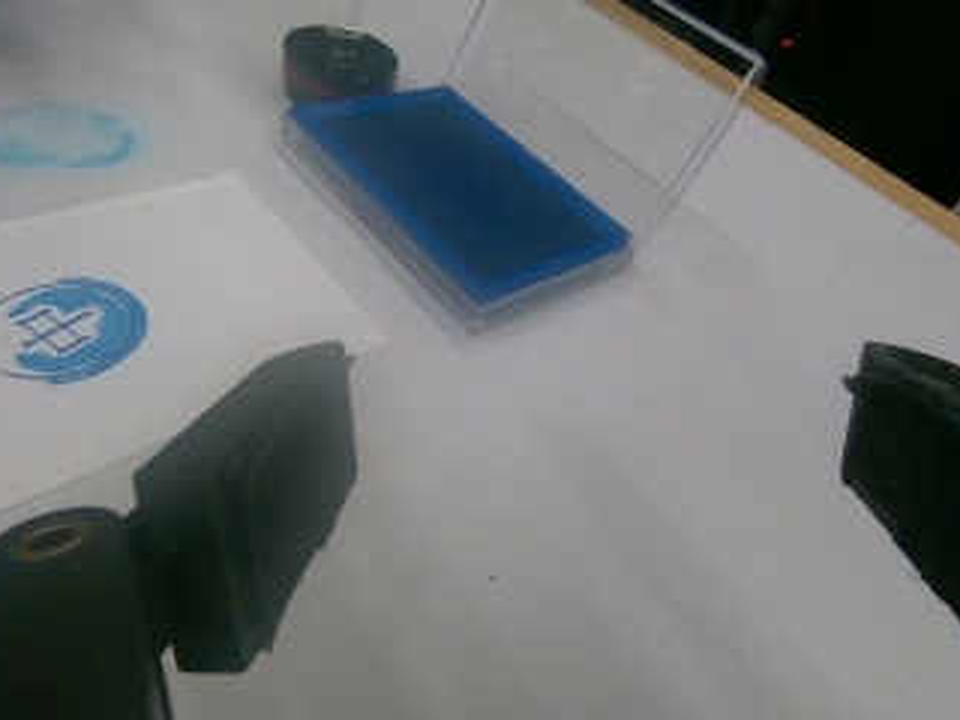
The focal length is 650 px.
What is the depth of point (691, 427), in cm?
23.1
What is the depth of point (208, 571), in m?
0.06
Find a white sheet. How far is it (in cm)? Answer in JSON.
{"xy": [94, 406], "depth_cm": 17.7}
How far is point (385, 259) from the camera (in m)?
0.25
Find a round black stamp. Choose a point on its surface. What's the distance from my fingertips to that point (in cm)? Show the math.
Where the fingertips would meet: pixel (599, 397), depth ≈ 11.2 cm
Round black stamp: pixel (340, 61), depth ≈ 29.8 cm
Ahead = object depth − fingertip depth = 29.8 − 11.2 = 18.6 cm
Right of the fingertips ≈ -10.4 cm
Down from the fingertips ≈ -14.4 cm
Distance = √(ahead² + right² + down²) = √(18.6² + (-10.4)² + (-14.4)²) = 25.7 cm
